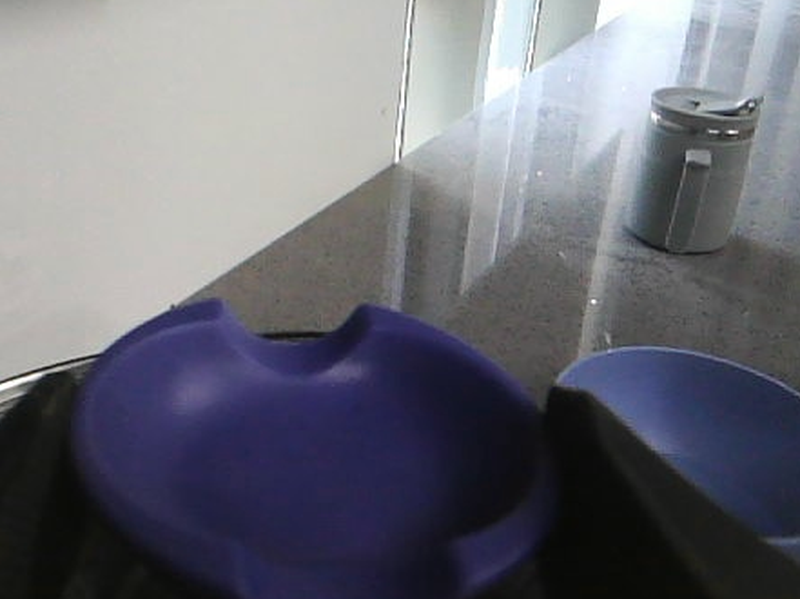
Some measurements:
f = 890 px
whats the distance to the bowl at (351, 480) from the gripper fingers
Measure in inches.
0.6 in
